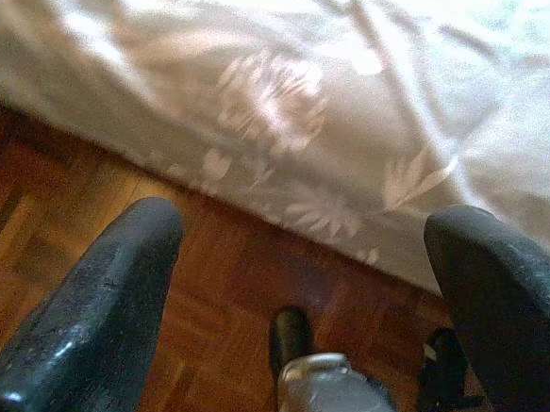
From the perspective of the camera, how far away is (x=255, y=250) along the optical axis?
0.663 m

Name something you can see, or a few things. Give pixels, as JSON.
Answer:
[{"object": "wooden floor", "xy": [59, 248]}]

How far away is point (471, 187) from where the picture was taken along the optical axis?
19.4 centimetres

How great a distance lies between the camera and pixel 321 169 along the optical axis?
23.6 centimetres

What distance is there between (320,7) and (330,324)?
21.92 inches

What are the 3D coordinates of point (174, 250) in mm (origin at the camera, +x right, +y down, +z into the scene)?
(-26, 11, 96)

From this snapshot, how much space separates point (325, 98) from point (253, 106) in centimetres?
4.1

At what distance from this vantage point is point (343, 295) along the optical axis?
2.154ft

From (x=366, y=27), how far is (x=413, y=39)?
2.4cm

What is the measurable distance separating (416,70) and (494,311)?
5.56 inches

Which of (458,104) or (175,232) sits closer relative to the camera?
(175,232)

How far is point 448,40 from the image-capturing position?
18.1cm

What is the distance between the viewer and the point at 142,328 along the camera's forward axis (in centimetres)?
7.5

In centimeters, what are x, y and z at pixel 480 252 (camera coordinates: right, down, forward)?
(4.3, 1.0, 7.9)

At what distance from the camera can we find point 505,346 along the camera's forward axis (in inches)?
2.80

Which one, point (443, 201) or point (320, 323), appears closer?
point (443, 201)

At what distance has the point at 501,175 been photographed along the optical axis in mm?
187

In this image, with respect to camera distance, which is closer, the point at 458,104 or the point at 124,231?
the point at 124,231
